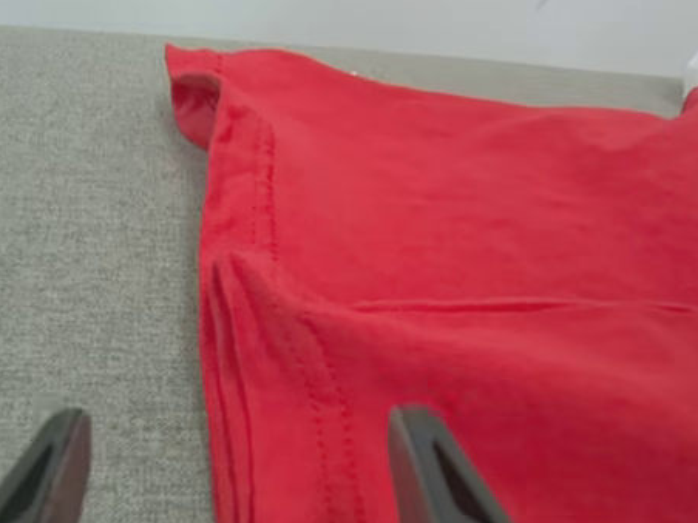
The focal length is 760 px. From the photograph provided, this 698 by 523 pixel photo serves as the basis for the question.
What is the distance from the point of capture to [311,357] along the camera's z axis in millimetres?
148

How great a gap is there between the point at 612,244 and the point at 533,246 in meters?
0.02

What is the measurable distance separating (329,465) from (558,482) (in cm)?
4.1

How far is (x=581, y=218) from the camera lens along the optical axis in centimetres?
22.9

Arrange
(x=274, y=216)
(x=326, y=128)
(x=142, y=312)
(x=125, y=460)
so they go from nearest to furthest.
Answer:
(x=125, y=460) < (x=142, y=312) < (x=274, y=216) < (x=326, y=128)

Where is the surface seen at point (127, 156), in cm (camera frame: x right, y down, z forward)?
(-6.1, -2.9, 21.4)

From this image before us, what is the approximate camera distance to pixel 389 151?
24.2 centimetres

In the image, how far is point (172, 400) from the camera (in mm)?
144

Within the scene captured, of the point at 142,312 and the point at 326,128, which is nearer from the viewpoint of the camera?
the point at 142,312

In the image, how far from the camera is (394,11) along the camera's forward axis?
1.701ft

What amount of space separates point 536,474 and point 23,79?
200 mm

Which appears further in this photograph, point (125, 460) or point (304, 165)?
point (304, 165)

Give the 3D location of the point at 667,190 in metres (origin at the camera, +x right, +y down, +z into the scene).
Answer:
(0.091, -0.019, 0.240)

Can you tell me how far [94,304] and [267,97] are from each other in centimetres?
11.1

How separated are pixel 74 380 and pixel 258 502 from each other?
4.7 centimetres

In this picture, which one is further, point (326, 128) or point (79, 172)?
point (326, 128)

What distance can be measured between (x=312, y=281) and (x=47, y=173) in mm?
80

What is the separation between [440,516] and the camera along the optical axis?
0.276 feet

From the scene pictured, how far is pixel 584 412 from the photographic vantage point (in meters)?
0.14

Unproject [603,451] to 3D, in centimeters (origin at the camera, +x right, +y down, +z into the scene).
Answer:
(4.6, 3.4, 13.9)

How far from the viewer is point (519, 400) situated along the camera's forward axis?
143mm

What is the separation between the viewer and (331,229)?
198mm

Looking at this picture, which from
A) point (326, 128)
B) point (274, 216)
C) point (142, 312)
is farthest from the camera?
point (326, 128)
